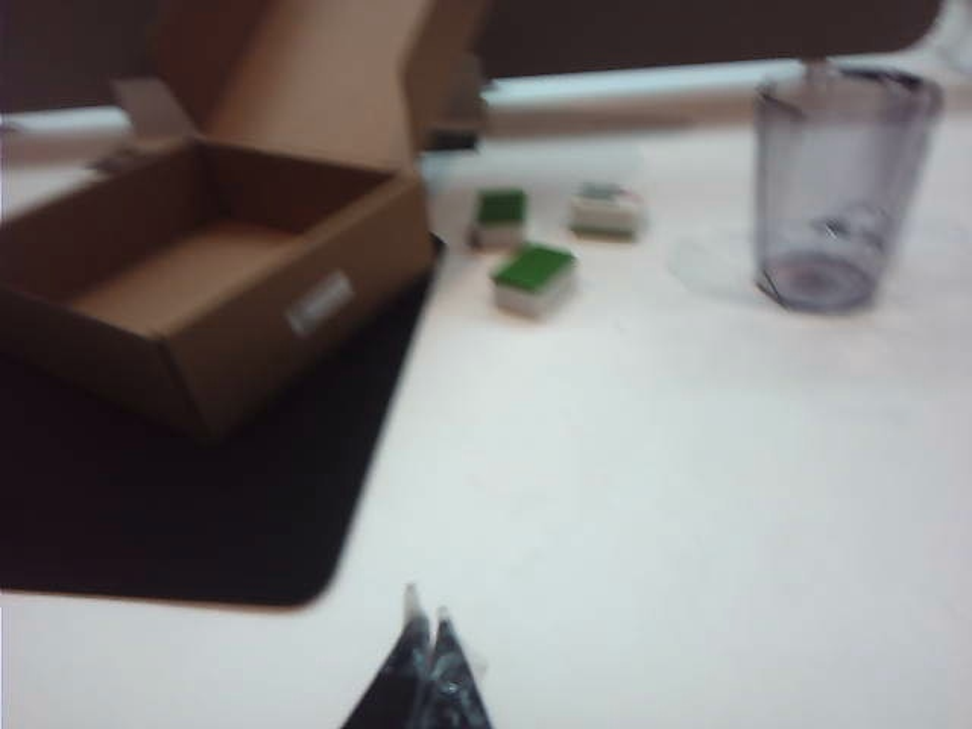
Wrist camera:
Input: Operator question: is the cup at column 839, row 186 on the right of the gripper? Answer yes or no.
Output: Yes
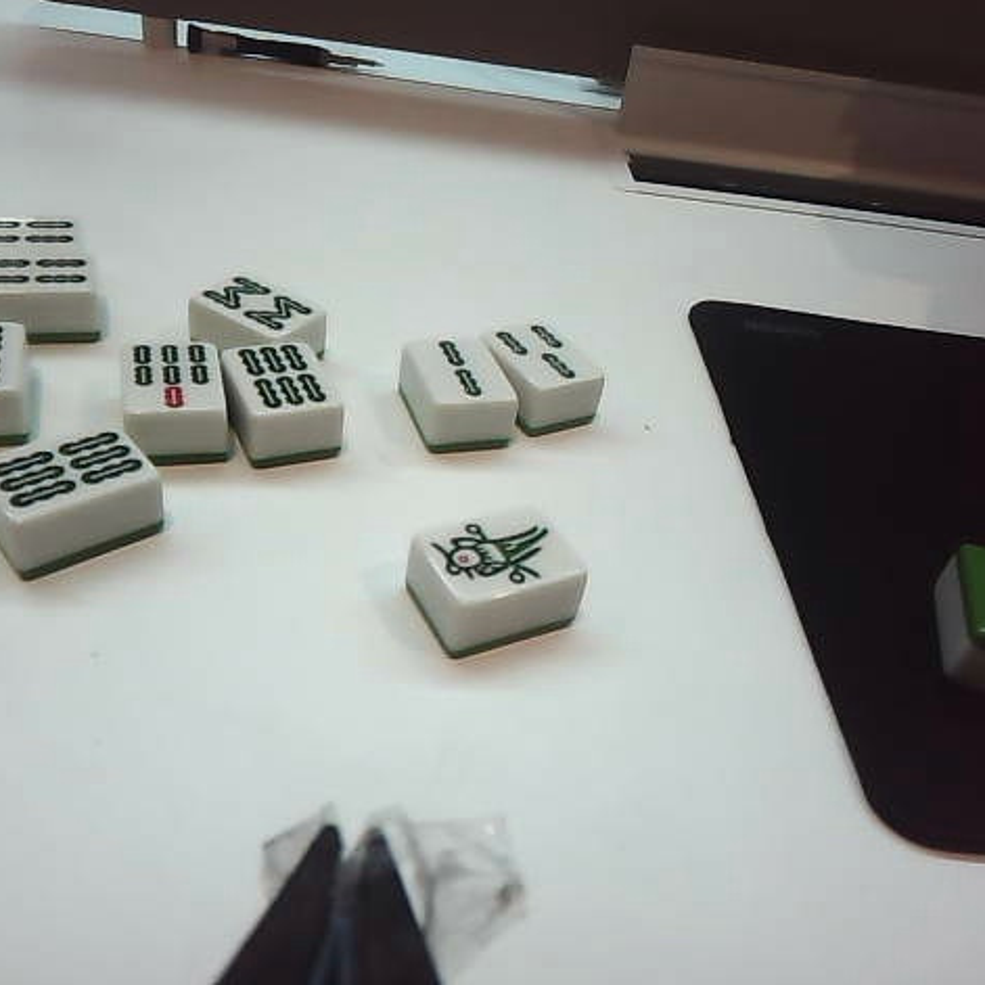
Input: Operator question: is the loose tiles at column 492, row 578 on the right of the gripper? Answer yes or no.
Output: Yes
